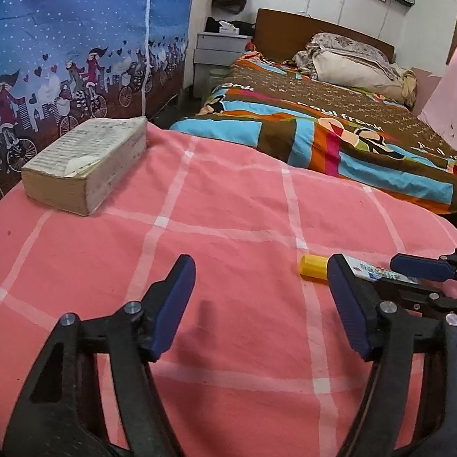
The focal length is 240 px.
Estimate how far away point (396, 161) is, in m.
0.541
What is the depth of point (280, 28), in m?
1.823
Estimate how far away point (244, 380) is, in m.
0.093
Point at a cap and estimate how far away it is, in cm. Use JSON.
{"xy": [313, 266], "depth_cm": 14.9}
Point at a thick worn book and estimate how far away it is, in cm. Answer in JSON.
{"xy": [88, 162], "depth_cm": 15.5}
